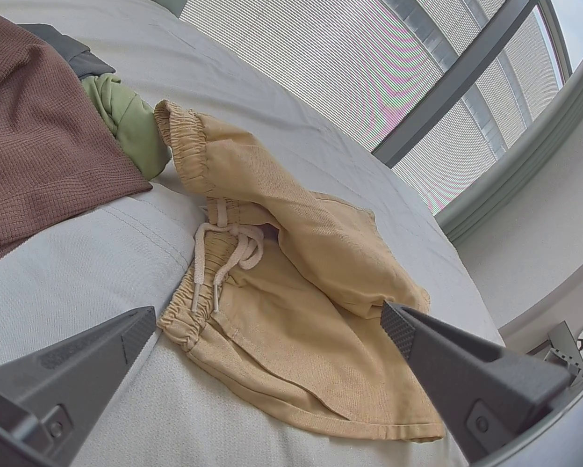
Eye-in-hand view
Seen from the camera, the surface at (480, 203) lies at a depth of 157.4 cm.
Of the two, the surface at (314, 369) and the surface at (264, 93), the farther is the surface at (264, 93).
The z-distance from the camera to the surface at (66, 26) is 19.7 cm.
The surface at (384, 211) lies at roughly 65.3 cm from the camera.
